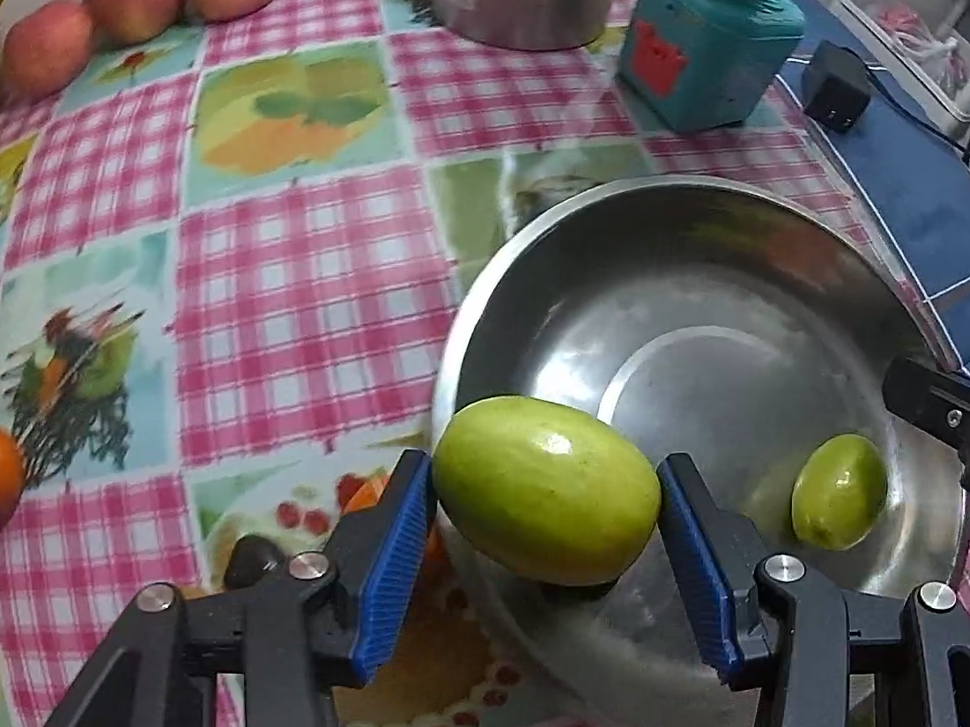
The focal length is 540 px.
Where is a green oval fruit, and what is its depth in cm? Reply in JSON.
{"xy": [537, 485], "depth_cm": 10.0}
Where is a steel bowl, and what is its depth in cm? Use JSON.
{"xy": [699, 314], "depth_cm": 23.7}
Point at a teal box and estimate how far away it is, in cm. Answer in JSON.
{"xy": [704, 51], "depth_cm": 24.4}
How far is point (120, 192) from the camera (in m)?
0.217
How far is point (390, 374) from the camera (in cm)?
20.2
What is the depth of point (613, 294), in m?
0.232
